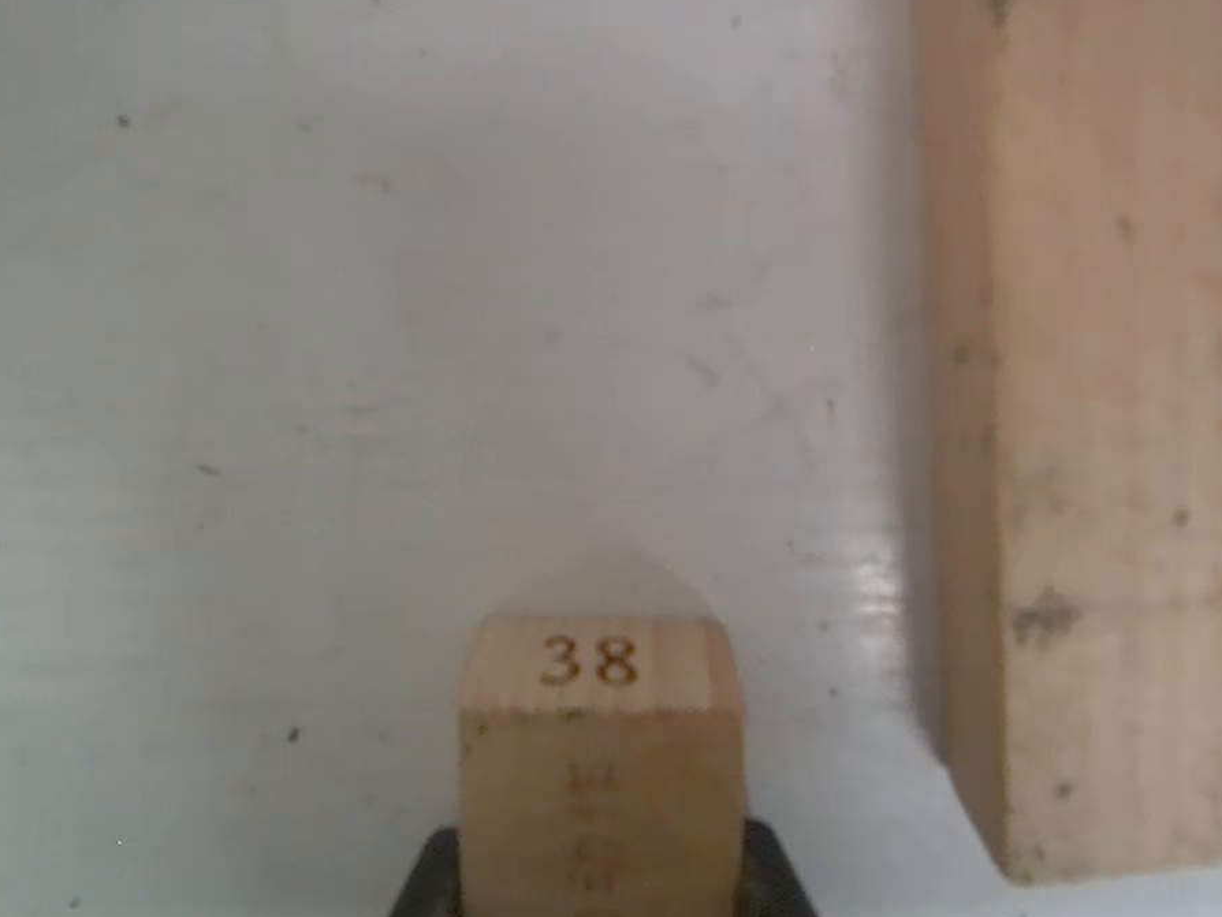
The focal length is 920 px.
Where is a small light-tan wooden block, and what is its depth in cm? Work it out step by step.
Position in the image: (606, 709)
Opposite edges: (464, 899), (733, 897)
Apparent span = sqrt((733 - 464)^2 + (899 - 897)^2) = 269 px
Actual span ≈ 2.3 cm
Distance = focal length * actual span / apparent span = 920 * 2.3 / 269 = 7.9 cm
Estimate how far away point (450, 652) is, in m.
0.089
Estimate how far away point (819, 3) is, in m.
0.074
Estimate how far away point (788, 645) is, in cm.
9.0
